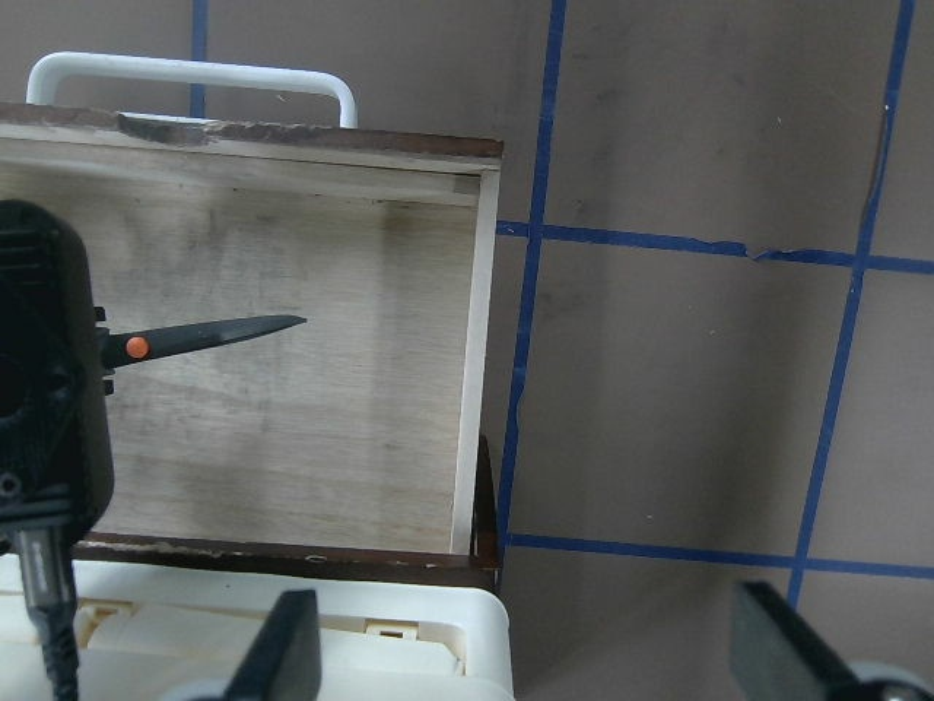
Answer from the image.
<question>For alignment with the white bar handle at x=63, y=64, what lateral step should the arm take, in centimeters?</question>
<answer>left: 22.0 cm</answer>
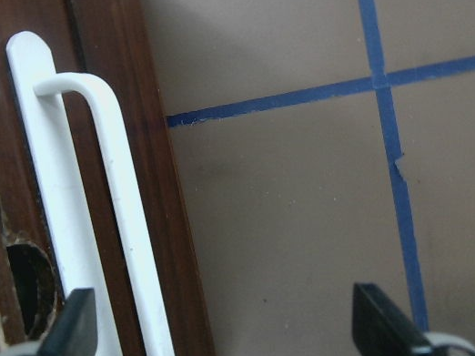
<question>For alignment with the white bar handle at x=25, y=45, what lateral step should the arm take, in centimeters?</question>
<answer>left: 8.1 cm</answer>
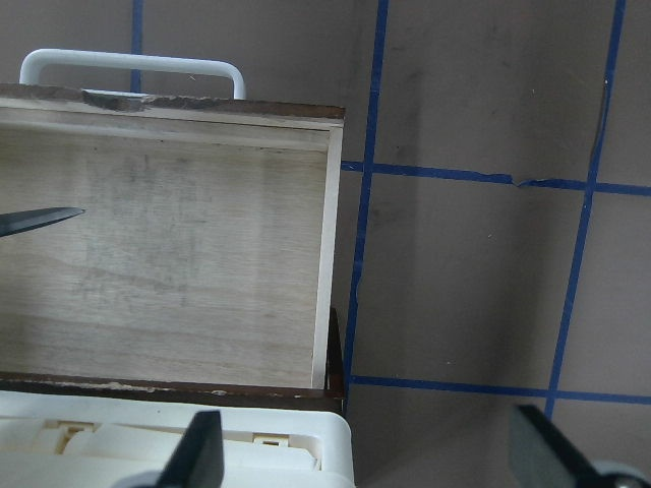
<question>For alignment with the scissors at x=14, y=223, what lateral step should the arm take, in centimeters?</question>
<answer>left: 20.1 cm</answer>
